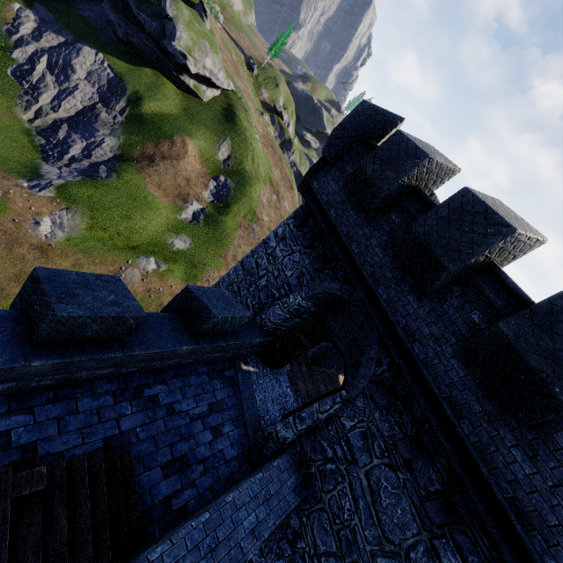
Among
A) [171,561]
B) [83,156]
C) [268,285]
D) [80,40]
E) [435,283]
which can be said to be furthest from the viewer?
[80,40]

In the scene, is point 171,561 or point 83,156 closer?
point 171,561

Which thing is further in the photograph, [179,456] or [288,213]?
[288,213]

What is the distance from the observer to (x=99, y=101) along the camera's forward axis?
1243 inches

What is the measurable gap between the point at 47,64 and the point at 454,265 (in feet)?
142

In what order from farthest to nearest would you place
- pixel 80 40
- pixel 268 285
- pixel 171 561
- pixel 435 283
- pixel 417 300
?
pixel 80 40, pixel 268 285, pixel 417 300, pixel 435 283, pixel 171 561

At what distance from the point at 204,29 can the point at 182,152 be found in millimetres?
18798

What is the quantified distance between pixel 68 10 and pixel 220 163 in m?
22.9

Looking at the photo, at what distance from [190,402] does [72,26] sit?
45.4 metres

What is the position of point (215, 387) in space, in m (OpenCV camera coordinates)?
(-1.81, 2.93, 7.79)

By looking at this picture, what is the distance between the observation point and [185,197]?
1271 inches

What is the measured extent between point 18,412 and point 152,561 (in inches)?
123

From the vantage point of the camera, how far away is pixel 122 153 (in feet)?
98.9

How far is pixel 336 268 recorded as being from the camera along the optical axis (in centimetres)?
812

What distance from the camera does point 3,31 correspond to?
28406 millimetres

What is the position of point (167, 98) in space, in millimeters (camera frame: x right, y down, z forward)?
(-14379, -23151, 35531)

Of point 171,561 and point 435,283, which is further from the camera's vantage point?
point 435,283

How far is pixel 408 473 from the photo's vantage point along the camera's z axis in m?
5.46

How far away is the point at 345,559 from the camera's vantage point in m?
5.70

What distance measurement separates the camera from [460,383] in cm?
500

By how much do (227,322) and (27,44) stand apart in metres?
41.9

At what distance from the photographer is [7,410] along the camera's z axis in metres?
4.50

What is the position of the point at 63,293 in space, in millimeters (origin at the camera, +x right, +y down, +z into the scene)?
(-3357, 183, 4340)
